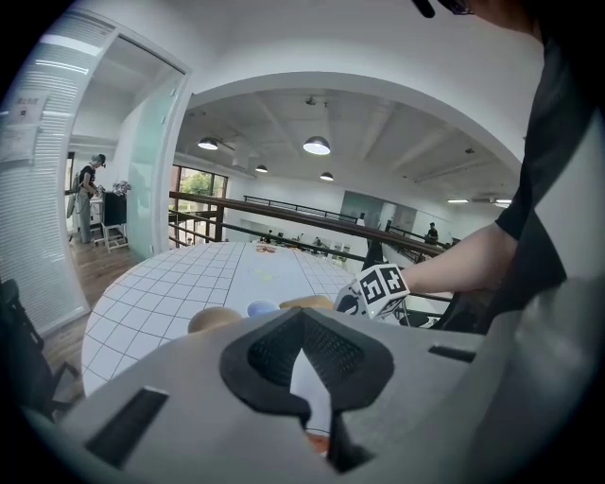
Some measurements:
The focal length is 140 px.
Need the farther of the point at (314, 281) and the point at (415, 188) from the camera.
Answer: point at (415, 188)
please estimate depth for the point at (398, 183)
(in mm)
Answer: 5443
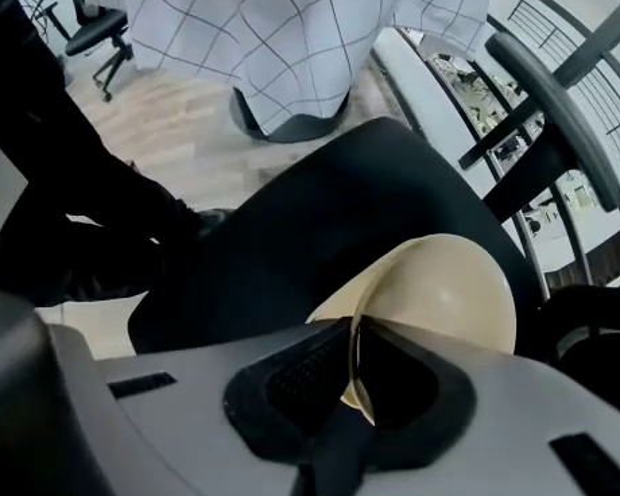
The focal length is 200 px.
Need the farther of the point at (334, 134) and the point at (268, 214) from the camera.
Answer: point at (334, 134)
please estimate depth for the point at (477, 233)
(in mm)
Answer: 224
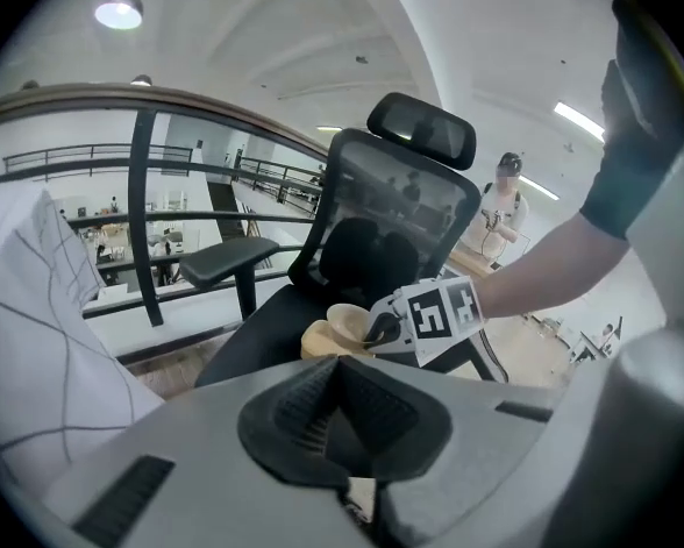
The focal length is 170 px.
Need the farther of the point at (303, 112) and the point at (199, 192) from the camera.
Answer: point at (303, 112)
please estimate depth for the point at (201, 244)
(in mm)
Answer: 3293
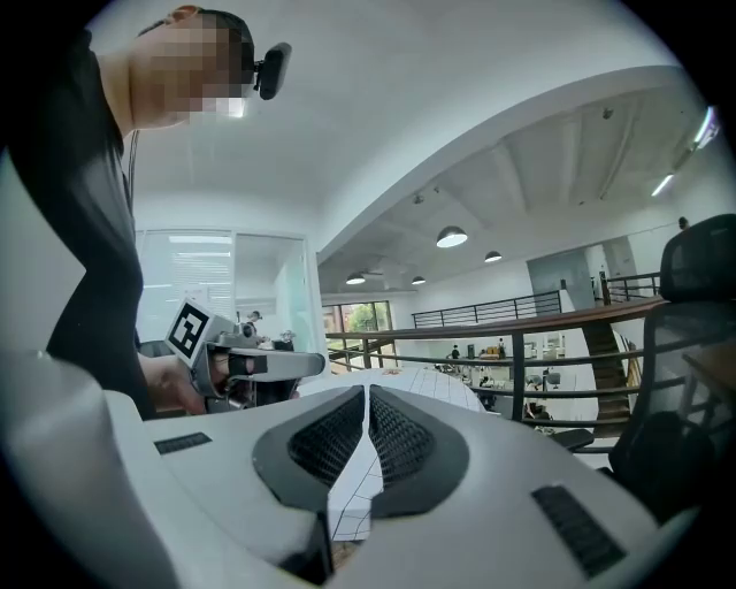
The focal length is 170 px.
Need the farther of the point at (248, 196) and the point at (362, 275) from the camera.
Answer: point at (362, 275)
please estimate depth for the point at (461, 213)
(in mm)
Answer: 4172
